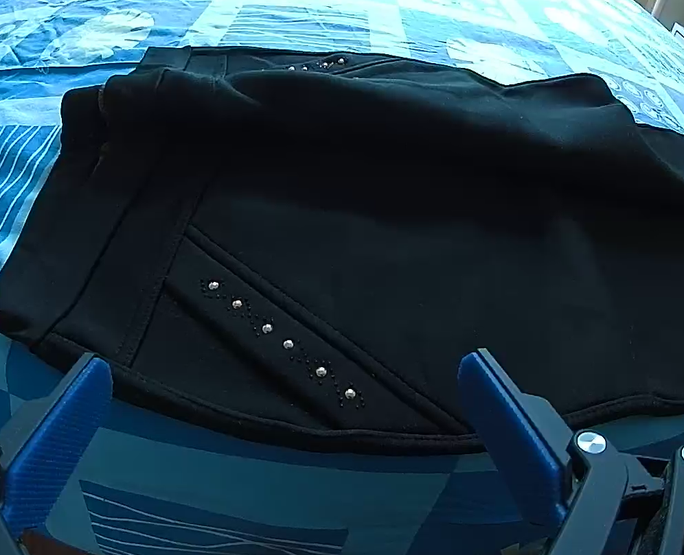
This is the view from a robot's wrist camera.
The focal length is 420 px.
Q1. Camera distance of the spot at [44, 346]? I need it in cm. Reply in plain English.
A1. The estimated depth of the spot at [44, 346] from the camera is 15.4 centimetres.

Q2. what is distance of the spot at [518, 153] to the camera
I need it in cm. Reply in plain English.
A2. Seen from the camera, the spot at [518, 153] lies at a depth of 24.5 centimetres.

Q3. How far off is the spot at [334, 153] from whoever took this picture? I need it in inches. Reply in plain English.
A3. The spot at [334, 153] has a depth from the camera of 9.4 inches.

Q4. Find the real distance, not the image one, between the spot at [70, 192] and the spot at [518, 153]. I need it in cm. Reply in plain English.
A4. A string stretched from the spot at [70, 192] to the spot at [518, 153] would measure 27.8 centimetres.

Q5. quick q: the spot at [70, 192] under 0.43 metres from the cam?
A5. Yes.

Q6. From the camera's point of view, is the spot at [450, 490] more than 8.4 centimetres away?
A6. Yes.

